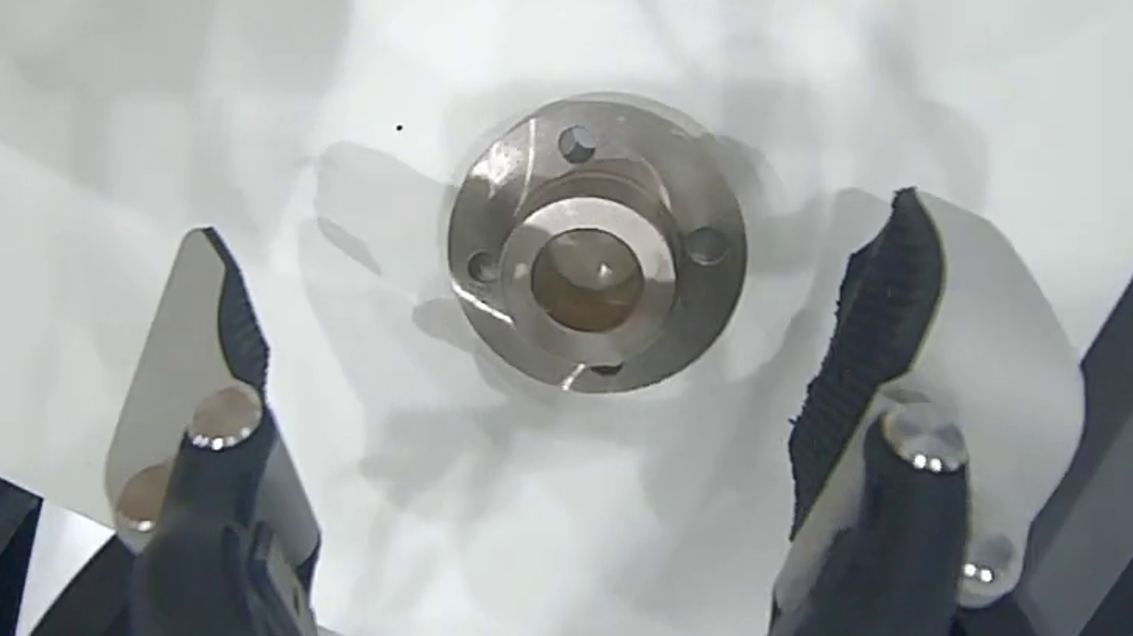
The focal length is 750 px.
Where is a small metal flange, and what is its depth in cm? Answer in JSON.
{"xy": [598, 232], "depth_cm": 12.8}
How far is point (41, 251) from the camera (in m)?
0.167
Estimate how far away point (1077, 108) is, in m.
0.125
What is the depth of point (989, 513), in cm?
7.5
